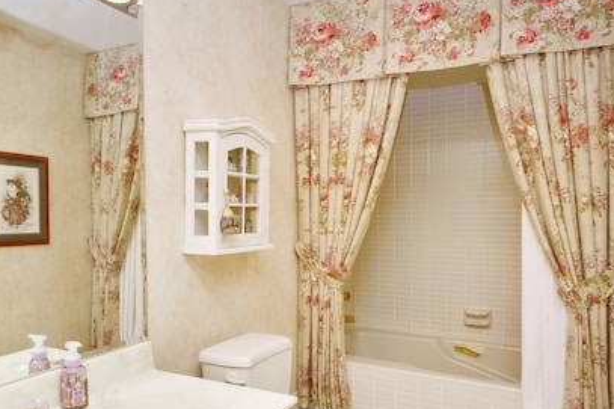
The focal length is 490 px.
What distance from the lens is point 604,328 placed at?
6.85 feet

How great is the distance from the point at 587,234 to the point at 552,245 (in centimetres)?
13

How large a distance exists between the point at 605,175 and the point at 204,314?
170 centimetres

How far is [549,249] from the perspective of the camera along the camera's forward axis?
2.18 meters

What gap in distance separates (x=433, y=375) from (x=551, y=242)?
83cm

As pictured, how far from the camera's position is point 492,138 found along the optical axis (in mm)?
3217

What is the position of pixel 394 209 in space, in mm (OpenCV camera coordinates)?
(588, 37, 3464)

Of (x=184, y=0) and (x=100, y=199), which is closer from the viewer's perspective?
(x=100, y=199)

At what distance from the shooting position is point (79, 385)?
3.89 feet

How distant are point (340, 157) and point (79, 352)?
5.21ft

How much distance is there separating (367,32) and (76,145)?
5.24 feet

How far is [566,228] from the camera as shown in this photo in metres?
2.16

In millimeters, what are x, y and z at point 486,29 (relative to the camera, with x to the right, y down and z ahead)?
(762, -748, 2262)

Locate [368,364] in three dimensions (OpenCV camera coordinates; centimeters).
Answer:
(31, 83, 255)

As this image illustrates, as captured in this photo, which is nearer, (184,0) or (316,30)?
(184,0)

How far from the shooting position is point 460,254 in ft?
10.8

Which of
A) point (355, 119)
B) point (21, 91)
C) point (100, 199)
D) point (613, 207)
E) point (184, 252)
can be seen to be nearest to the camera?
point (21, 91)

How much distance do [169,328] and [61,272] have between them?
51cm

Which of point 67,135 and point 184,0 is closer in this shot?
point 67,135

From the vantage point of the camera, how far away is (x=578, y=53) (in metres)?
2.16

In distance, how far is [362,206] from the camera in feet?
8.17

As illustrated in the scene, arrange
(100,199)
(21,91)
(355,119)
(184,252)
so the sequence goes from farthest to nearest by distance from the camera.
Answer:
1. (355,119)
2. (184,252)
3. (100,199)
4. (21,91)

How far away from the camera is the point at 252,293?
2.22 m
